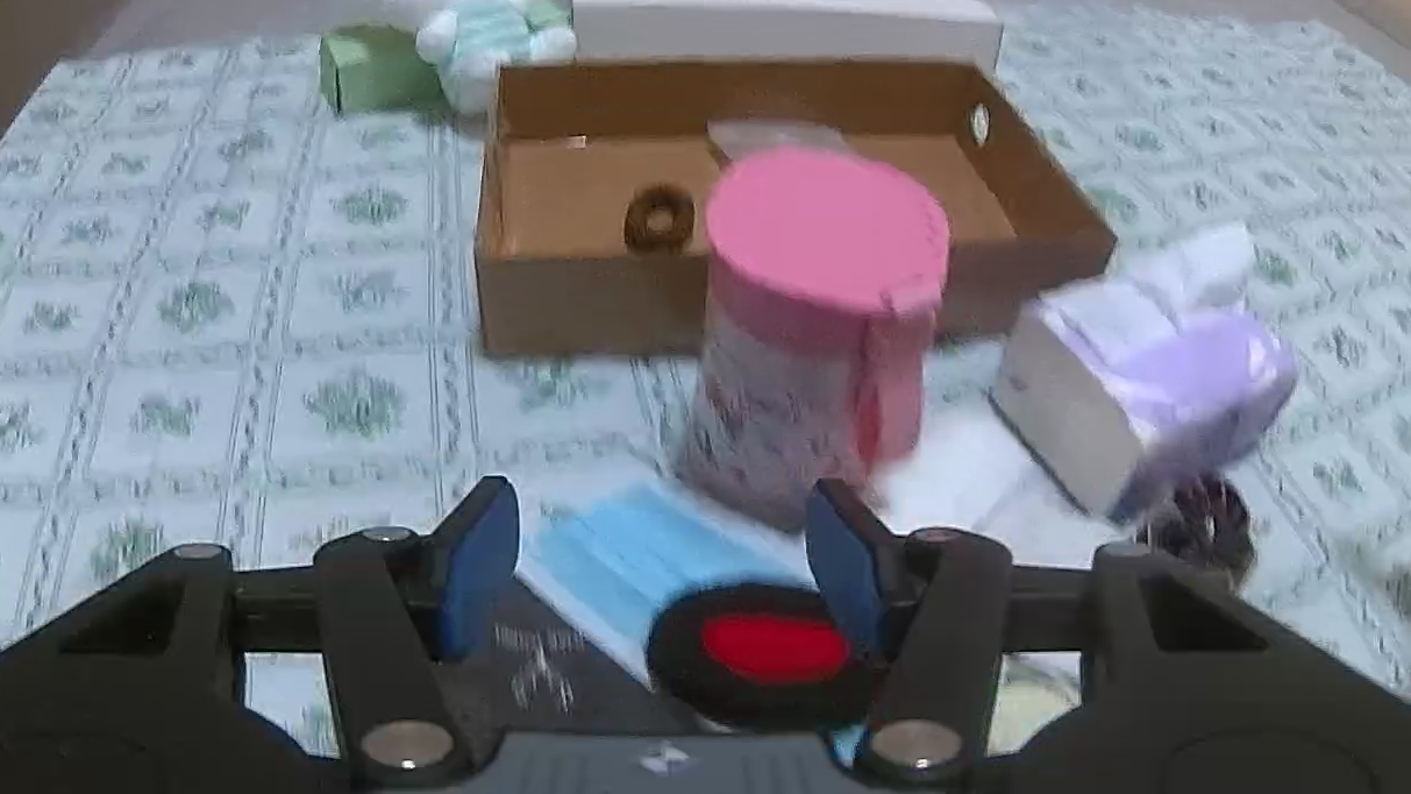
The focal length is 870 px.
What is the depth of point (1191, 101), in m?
0.70
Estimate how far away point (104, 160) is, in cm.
55.1
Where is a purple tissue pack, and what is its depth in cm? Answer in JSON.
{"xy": [1149, 373], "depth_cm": 34.0}
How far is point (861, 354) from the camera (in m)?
0.29
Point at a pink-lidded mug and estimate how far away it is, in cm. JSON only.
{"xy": [820, 338], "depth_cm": 29.1}
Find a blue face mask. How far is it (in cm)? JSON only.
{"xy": [640, 574], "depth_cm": 31.4}
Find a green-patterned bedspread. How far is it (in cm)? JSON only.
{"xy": [161, 363], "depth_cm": 40.4}
